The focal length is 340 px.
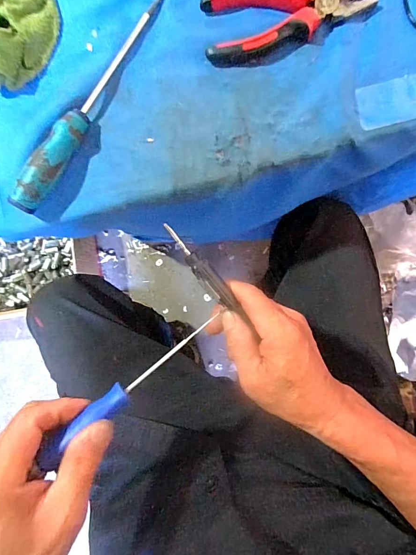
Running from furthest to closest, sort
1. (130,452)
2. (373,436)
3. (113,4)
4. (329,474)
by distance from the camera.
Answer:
(130,452), (113,4), (329,474), (373,436)

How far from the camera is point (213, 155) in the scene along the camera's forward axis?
334 mm

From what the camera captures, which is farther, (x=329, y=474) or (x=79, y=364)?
(x=79, y=364)

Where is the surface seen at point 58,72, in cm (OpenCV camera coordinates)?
(-15.0, -20.4, 34.8)

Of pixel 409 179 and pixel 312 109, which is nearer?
pixel 312 109

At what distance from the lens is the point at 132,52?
0.35 metres

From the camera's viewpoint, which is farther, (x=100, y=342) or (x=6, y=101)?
(x=100, y=342)

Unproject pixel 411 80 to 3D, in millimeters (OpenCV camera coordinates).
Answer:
(190, -184, 325)

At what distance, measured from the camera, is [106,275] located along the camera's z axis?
3.229 ft

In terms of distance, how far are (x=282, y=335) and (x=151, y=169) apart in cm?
19.9

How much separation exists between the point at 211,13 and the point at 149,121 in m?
0.12

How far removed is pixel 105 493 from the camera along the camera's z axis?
16.11 inches

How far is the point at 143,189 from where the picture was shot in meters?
0.33

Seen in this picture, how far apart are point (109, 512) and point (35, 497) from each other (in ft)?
0.72

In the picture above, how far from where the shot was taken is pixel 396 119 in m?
0.33

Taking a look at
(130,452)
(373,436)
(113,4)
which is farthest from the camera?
(130,452)

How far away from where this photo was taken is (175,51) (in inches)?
13.58

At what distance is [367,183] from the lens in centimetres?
50.8

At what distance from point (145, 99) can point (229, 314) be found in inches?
9.00

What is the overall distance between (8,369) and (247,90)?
1006mm

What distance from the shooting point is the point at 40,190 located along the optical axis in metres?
0.32

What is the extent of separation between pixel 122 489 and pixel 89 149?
1.251 ft

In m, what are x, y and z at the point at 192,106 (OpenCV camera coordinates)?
(-0.015, -0.167, 0.341)
